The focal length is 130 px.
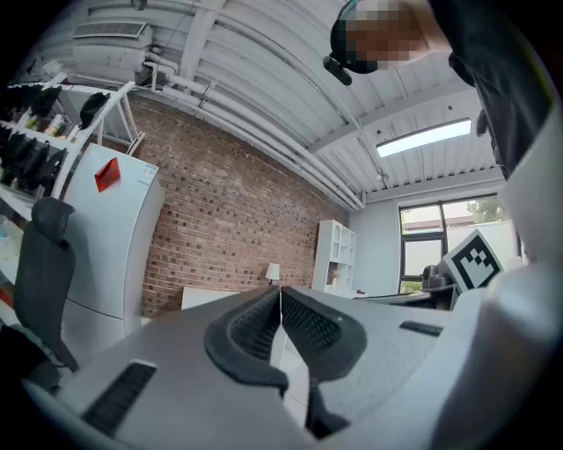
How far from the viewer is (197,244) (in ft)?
3.690

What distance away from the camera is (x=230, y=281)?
1286mm

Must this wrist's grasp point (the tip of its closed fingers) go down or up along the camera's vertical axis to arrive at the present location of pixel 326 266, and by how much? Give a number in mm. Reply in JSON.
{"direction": "down", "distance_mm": 607}

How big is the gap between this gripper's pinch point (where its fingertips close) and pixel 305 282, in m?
2.112

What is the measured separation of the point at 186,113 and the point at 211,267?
68.29 inches

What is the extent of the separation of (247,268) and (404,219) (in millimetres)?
3276

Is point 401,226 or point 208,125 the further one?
point 401,226

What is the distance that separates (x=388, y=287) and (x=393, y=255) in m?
0.656

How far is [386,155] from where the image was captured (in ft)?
4.106

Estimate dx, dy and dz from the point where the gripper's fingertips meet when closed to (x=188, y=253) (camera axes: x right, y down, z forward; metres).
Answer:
(-0.855, 0.235, 0.956)

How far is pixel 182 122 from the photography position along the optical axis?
103.9 centimetres

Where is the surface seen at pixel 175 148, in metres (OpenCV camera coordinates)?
(-1.049, -0.747, 1.014)

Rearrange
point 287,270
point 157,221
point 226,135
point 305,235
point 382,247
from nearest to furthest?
point 157,221 → point 226,135 → point 287,270 → point 305,235 → point 382,247

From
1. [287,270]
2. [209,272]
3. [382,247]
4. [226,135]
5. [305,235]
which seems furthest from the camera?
[382,247]

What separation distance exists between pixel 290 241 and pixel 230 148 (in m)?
1.430

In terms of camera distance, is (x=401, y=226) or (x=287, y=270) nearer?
(x=287, y=270)

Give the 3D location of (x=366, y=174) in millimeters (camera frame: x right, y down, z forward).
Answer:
(1692, -949, 2258)

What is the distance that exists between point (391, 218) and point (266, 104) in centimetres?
308.4

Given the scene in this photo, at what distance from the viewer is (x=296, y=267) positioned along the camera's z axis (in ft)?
6.151

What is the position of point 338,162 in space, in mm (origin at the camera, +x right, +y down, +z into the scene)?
(1016, -1064, 2103)

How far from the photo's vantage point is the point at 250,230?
1.486m

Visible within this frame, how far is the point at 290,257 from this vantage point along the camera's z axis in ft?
5.996

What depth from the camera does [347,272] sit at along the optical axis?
2226 mm

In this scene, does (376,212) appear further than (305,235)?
Yes

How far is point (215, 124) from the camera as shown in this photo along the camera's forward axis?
1273mm

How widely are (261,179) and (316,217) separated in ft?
3.822

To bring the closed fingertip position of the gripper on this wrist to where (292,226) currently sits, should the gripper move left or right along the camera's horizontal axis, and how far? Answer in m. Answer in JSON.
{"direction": "right", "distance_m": 0.166}
